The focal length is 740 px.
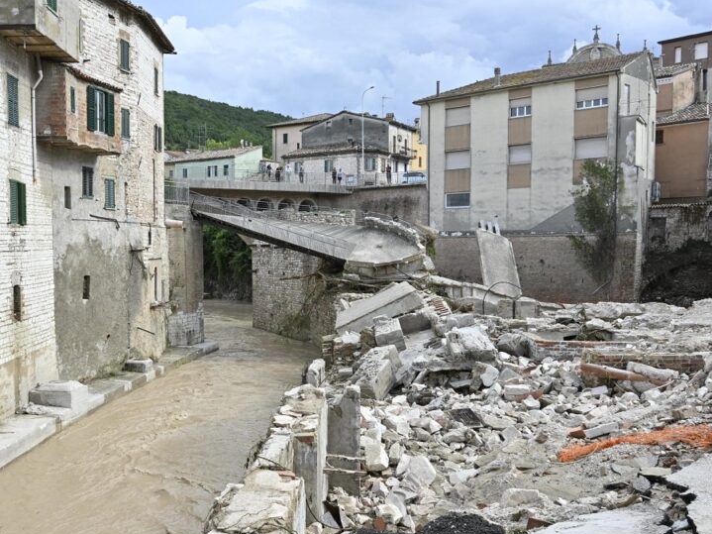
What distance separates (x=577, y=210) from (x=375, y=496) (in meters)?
24.7

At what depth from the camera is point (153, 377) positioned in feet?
67.4

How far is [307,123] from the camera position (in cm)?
5795

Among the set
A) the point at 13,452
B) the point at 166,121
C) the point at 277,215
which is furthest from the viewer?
the point at 166,121

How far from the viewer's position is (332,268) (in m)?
27.3

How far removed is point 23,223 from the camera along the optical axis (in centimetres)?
1496

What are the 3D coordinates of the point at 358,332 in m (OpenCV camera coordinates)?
(0.04, 1.56, 17.75)

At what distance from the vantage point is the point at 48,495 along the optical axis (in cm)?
1143

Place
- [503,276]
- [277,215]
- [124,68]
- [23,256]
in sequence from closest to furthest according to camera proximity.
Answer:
1. [23,256]
2. [124,68]
3. [503,276]
4. [277,215]

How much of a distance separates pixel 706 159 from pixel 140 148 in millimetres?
25840

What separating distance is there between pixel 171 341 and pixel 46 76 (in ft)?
37.9

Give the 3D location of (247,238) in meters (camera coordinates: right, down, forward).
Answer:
(-4.79, -1.26, 31.97)

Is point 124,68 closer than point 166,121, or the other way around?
point 124,68

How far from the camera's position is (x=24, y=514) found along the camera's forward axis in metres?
10.6

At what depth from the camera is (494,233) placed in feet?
99.2

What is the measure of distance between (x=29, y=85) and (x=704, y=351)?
14.4 m

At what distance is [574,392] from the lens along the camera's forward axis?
41.2 ft

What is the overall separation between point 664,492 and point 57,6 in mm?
14641

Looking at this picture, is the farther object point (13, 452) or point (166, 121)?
point (166, 121)

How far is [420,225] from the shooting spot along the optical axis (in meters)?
32.3

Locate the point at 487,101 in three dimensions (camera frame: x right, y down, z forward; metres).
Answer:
(5.63, -7.20, 33.37)

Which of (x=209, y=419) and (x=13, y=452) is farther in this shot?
(x=209, y=419)

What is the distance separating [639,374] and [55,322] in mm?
12347
